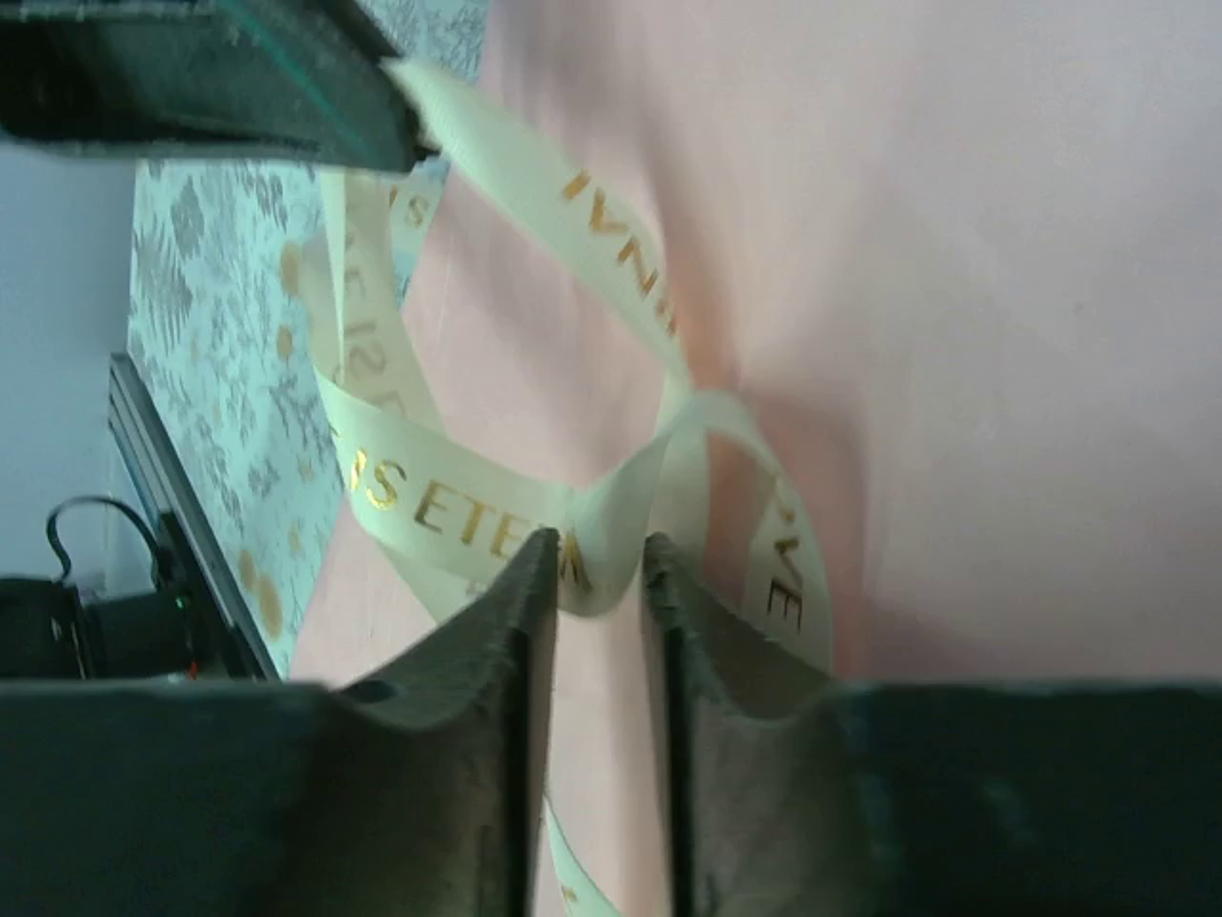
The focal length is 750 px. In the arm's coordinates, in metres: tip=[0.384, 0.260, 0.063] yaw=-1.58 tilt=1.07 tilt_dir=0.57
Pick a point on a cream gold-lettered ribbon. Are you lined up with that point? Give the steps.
Cream gold-lettered ribbon: at (447, 511)
Spot straight below the gripper: (597, 549)
Offset right in the picture: about -0.018 m
Offset up in the picture: about 0.009 m
Picture right, in the arm's axes = (cos(yaw), sin(yaw)) = (cos(-1.58), sin(-1.58)) = (-0.009, -1.000)
Picture up, in the arm's axes = (-sin(yaw), cos(yaw)) = (1.000, -0.009)
Move = offset right * picture right + offset up * picture up = -0.018 * (-0.009, -1.000) + 0.009 * (1.000, -0.009) = (0.009, 0.018) m
Goal = tip + move = (0.384, 0.260) + (0.009, 0.018) = (0.393, 0.278) m
Distance to move = sqrt(0.009^2 + 0.018^2) = 0.02012 m
Lined up (within 0.02 m)? 0.02012 >= 0.02, so no
